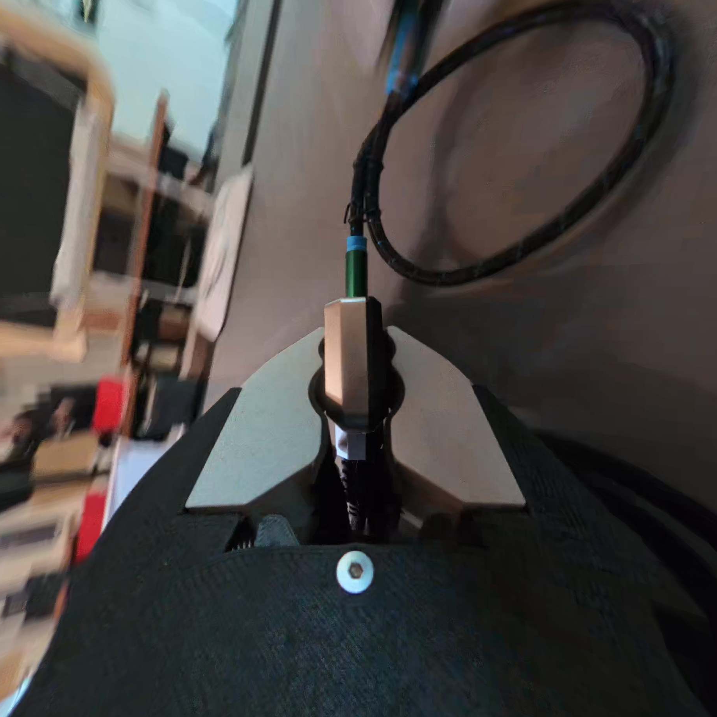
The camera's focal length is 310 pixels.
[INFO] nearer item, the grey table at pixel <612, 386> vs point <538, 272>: the grey table at pixel <612, 386>
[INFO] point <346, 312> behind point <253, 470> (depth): 2.0 cm
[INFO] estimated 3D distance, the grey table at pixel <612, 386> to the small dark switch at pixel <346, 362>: 8.4 cm
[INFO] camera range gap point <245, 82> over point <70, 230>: 14.9 cm
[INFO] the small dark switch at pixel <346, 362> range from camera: 8.8 cm
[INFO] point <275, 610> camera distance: 4.6 cm
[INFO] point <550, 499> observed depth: 6.4 cm
